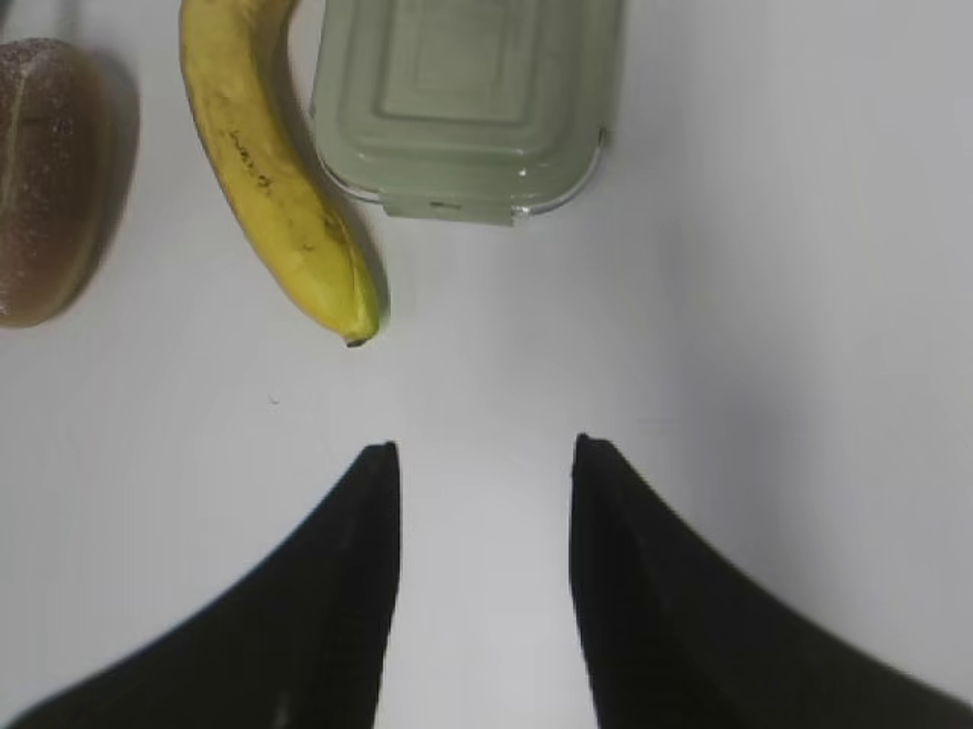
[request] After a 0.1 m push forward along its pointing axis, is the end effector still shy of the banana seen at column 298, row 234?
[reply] Yes
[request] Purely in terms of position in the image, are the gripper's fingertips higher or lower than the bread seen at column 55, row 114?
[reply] Lower
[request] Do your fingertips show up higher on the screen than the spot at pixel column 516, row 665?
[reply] Yes
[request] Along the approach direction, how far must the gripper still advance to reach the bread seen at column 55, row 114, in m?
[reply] 0.188 m
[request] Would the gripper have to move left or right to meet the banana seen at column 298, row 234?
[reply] Left
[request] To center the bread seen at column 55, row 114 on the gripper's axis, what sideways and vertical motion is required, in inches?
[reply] 6.0 in left / 1.3 in up
